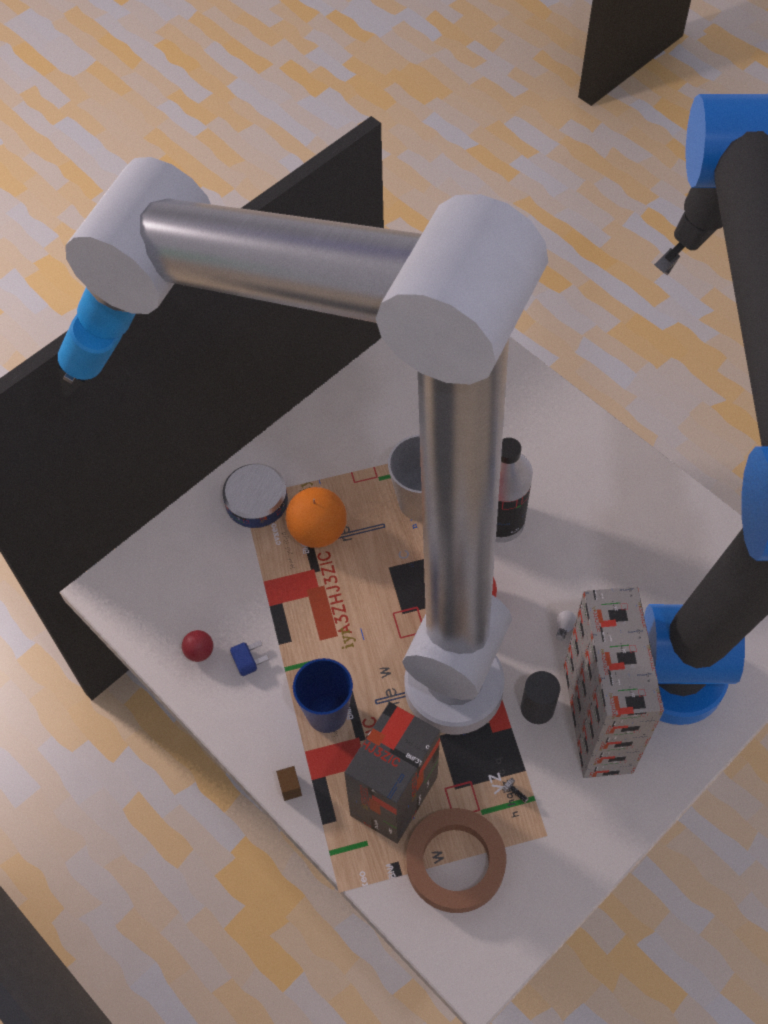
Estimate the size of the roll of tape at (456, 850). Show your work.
True size: about 11.7 cm
Edges: (456, 808), (456, 912)
Size in pixels = 912 - 808 = 104 px
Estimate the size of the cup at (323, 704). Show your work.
True size: about 9.3 cm
Edges: (323, 658), (323, 732)
Size in pixels = 732 - 658 = 74 px
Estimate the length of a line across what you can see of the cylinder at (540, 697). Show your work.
True size: about 4.1 cm
Edges: (523, 693), (556, 701)
Size in pixels = sqrt((556 - 523)^2 + (701 - 693)^2) = 34 px
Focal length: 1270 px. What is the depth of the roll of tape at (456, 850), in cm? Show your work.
Distance = focal length * true size / size in pixels = 1270 * 11.7 / 104 = 142.9 cm
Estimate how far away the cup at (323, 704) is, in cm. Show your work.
Distance = focal length * true size / size in pixels = 1270 * 9.3 / 74 = 159.6 cm
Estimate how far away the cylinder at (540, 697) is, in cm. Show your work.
Distance = focal length * true size / size in pixels = 1270 * 4.1 / 34 = 153.1 cm
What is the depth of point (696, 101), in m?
1.295
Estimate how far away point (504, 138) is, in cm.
292.6
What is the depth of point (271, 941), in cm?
205.4
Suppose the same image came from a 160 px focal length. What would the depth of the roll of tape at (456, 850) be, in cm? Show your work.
Distance = focal length * true size / size in pixels = 160 * 11.7 / 104 = 18.0 cm
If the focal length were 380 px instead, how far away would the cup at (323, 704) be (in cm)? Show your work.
Distance = focal length * true size / size in pixels = 380 * 9.3 / 74 = 47.8 cm
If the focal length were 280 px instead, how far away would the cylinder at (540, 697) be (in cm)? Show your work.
Distance = focal length * true size / size in pixels = 280 * 4.1 / 34 = 33.8 cm
